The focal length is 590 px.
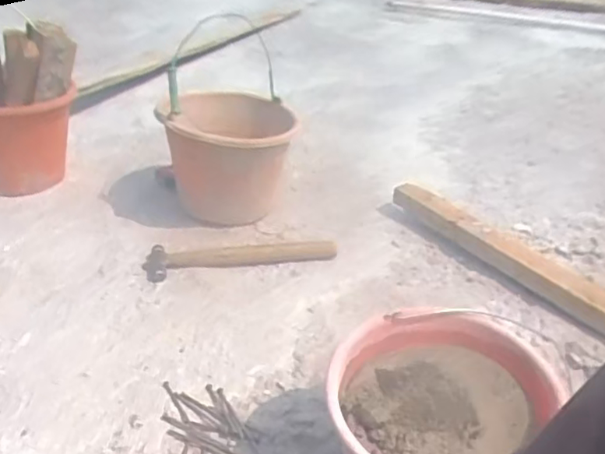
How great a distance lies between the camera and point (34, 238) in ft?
3.77

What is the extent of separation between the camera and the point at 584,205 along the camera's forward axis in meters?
1.29

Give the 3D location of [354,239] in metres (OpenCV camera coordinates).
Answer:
(0.100, 0.024, 1.138)

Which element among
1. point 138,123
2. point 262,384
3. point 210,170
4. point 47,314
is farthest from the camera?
point 138,123

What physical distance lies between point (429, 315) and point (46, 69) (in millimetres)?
889

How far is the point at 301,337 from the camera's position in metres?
0.91

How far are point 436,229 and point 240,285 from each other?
389 millimetres

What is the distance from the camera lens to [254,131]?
4.504ft

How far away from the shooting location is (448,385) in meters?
0.67

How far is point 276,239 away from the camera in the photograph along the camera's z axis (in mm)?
1138

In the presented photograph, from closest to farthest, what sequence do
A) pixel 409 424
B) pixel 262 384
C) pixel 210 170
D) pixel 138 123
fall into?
pixel 409 424 → pixel 262 384 → pixel 210 170 → pixel 138 123

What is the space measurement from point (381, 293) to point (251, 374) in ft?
0.94

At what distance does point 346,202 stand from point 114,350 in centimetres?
59.2

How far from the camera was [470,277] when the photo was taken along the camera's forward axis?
105.4 centimetres

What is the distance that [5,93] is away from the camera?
117.3cm

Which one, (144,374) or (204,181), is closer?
(144,374)

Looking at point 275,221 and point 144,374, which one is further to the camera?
point 275,221

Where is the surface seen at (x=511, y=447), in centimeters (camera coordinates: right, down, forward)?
(21.4, 22.5, 60.5)

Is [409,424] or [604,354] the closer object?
[409,424]

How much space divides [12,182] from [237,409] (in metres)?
0.90

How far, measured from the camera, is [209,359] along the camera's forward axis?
2.802 ft

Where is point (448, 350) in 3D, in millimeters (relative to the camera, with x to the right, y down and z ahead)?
(172, 147, 703)

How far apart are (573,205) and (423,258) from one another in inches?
16.00
